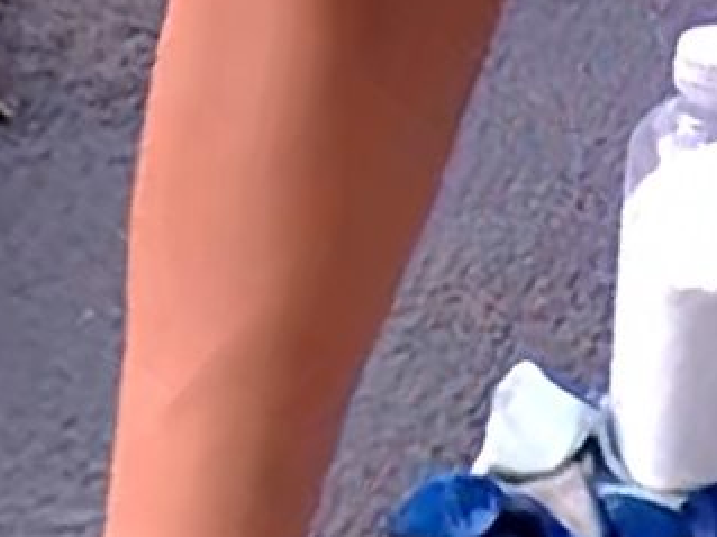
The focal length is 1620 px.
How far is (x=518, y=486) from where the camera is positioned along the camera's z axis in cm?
78.7

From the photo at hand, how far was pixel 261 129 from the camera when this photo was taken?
39.8 centimetres

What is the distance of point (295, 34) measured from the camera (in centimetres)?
39.3

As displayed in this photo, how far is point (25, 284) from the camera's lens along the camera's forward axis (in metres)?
0.97

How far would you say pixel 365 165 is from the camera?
1.336 ft

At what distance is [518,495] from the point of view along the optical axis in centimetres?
77.5

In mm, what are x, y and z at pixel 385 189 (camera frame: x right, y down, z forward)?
(7, -20, 415)

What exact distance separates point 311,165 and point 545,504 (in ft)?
1.38

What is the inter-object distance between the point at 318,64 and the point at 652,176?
15.11 inches

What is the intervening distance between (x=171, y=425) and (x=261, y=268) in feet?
0.14

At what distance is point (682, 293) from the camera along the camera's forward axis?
729 millimetres

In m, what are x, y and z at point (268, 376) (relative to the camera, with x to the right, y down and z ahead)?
(-0.021, 0.026, 0.405)

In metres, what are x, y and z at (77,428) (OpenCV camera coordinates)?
(-0.144, 0.082, 0.874)

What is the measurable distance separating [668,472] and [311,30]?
1.426ft

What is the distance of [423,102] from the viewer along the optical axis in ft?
1.36

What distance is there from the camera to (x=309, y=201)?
402 millimetres
